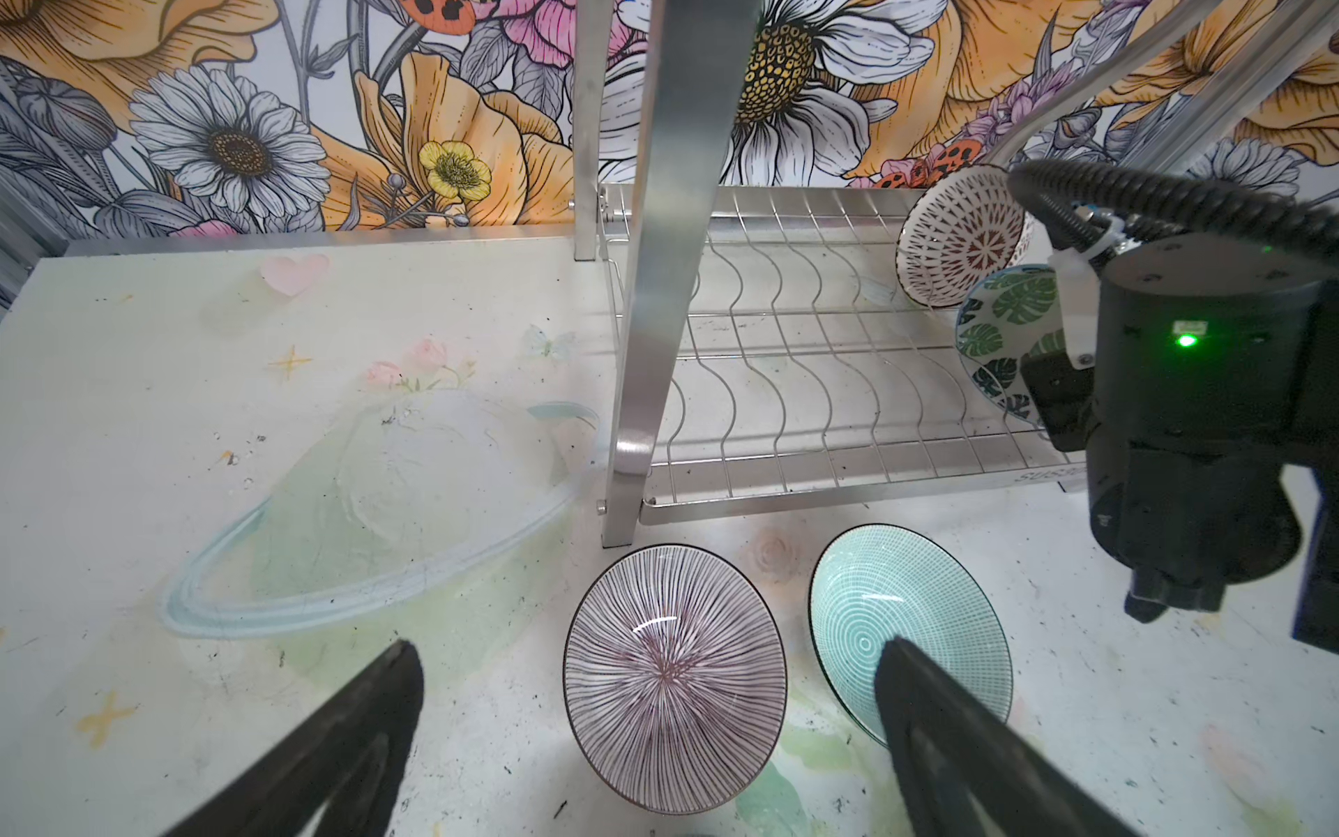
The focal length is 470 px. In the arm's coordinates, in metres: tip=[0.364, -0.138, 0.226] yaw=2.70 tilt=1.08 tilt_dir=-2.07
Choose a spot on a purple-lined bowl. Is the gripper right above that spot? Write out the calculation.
Purple-lined bowl: at (674, 682)
Spot straight below the gripper: (608, 726)
Offset right in the image ≈ 0.039 m
Offset up in the image ≈ 0.021 m
Image right, in the arm's axes = (cos(yaw), sin(yaw)) = (cos(2.70), sin(2.70)) = (-0.904, 0.427)
Image up, in the arm's axes = (-sin(yaw), cos(yaw)) = (-0.427, -0.904)
Move = offset right × image right + offset up × image up = 0.039 × (-0.904, 0.427) + 0.021 × (-0.427, -0.904) = (-0.044, -0.002) m
Target = tip + move = (0.364, -0.138) + (-0.044, -0.002) = (0.320, -0.140) m
Length of the move = √((-0.044)² + (-0.002)²) = 0.044 m
Lined up (within 0.02 m)? 0.044 ≥ 0.02, so no
